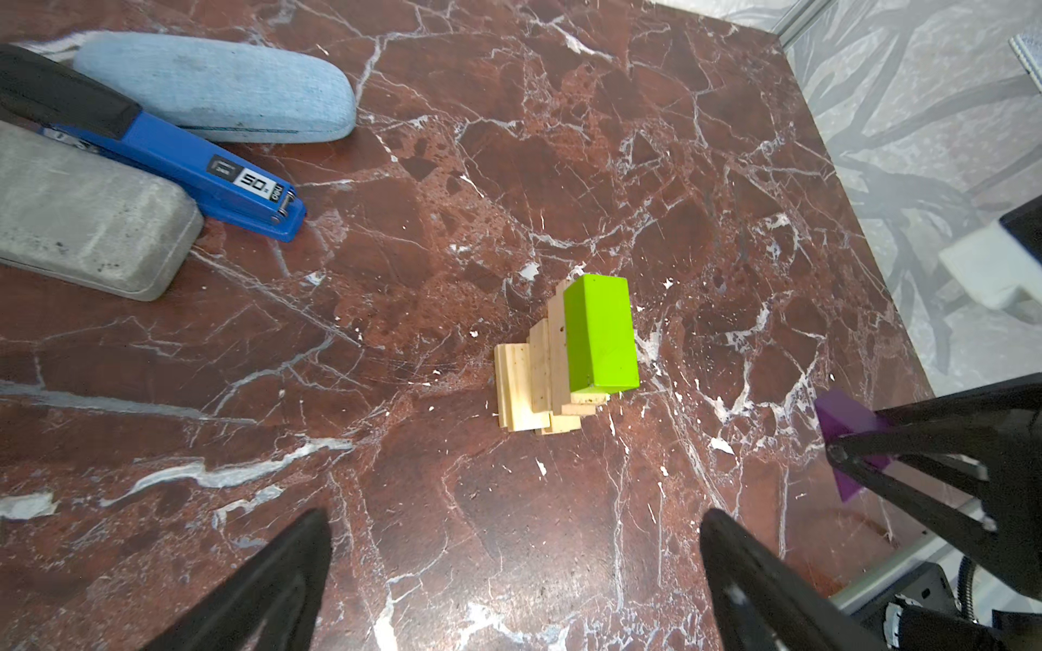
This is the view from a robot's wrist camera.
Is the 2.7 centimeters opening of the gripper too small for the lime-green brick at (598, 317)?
yes
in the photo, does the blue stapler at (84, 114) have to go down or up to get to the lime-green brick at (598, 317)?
down
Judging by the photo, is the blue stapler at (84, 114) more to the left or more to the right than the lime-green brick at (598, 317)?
left
